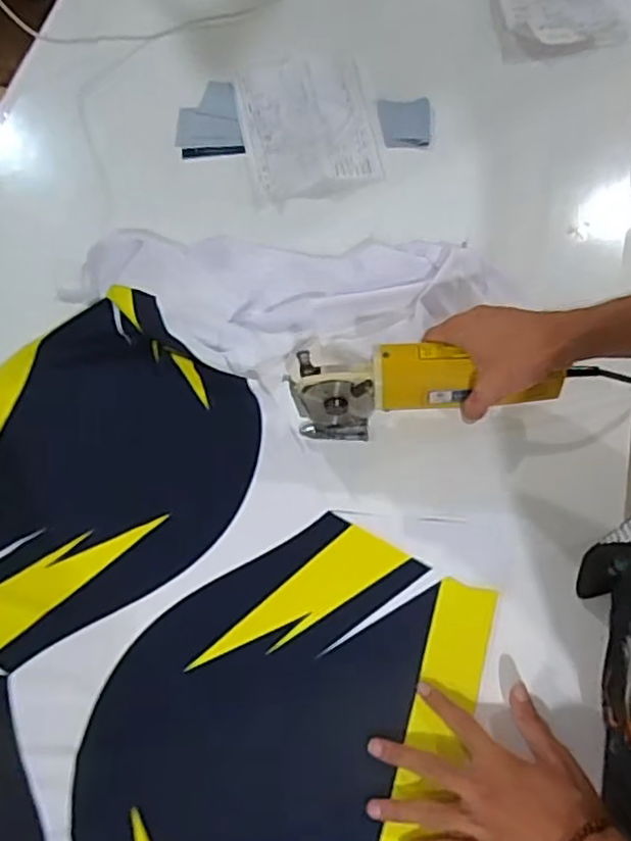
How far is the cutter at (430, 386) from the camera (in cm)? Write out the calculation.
Edges: (289, 388), (612, 375)
Real span across the line of sight ≈ 29.6 cm
Apparent span = √((612 - 289)² + (388 - 375)²) = 323 px
Focal length ≈ 660 px
Depth = focal length · real span / apparent span = 660 · 29.6 / 323 = 60.5 cm
